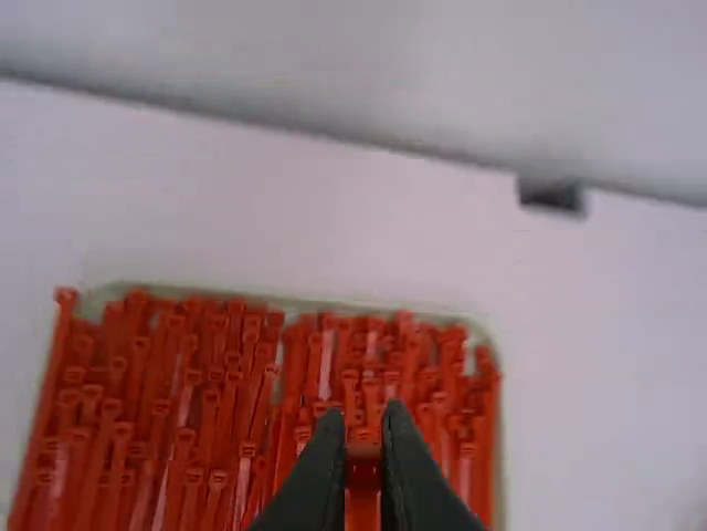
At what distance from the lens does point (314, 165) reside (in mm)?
301

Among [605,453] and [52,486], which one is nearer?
[52,486]

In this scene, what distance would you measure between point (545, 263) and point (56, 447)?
1.077ft

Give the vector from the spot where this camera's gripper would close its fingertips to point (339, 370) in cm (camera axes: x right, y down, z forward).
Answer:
(-1.4, 2.5, 16.1)

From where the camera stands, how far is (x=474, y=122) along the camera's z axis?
0.313 meters

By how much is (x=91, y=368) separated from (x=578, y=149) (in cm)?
36.4

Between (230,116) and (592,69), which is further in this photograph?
(230,116)

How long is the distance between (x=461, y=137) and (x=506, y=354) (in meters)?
0.165

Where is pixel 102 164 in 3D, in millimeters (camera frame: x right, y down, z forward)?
(-159, -64, 260)

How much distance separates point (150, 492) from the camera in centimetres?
21.4

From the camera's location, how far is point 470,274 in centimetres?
31.2

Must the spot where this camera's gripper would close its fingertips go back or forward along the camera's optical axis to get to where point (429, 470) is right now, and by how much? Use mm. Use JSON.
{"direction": "back", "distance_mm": 31}

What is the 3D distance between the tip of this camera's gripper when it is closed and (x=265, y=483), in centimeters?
16.3

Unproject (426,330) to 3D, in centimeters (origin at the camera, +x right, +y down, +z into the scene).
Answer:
(4.1, 3.9, 27.8)

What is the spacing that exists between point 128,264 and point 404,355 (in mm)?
171

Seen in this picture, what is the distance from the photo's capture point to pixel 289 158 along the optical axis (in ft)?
0.975

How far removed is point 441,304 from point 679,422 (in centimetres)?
21.2

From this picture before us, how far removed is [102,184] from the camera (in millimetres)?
257

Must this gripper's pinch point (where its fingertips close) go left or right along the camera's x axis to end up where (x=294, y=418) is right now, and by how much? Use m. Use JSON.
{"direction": "left", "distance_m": 0.039}

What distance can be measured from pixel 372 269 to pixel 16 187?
8.47 inches

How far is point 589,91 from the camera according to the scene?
280mm

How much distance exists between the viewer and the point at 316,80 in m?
0.278

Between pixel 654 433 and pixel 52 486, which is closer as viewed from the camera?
pixel 52 486

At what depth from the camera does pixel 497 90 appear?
11.11 inches

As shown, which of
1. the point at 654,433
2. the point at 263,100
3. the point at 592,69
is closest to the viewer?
the point at 592,69

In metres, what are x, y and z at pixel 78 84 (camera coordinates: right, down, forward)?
(-0.186, -0.121, 0.280)

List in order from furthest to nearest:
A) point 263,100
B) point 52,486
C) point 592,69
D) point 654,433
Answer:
point 654,433 → point 263,100 → point 592,69 → point 52,486
